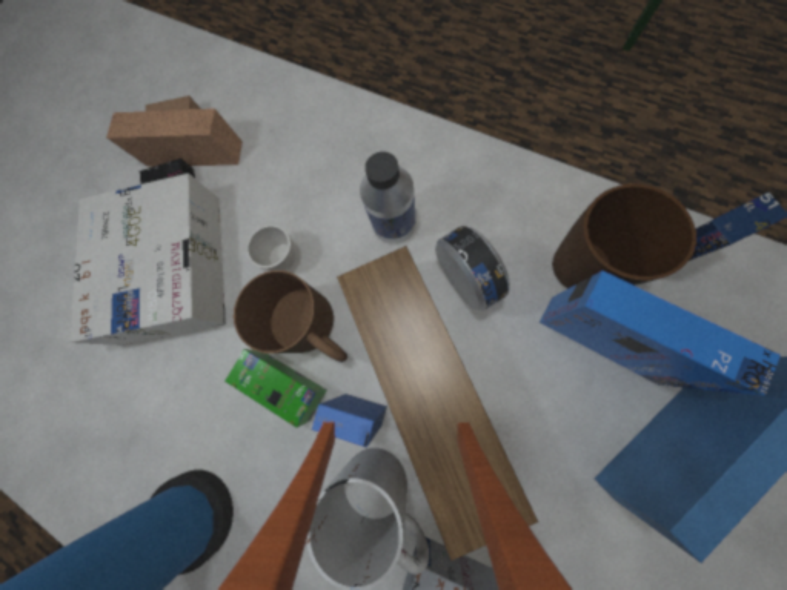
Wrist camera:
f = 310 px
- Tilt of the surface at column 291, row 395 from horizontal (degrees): 0 degrees
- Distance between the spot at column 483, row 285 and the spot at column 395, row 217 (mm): 109 mm
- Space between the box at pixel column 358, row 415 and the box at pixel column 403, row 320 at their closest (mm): 12 mm
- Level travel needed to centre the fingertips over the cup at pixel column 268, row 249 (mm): 227 mm
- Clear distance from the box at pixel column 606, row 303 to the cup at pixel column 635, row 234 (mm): 6 mm
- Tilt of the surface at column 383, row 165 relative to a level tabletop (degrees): 0 degrees
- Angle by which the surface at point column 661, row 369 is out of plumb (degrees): 0 degrees
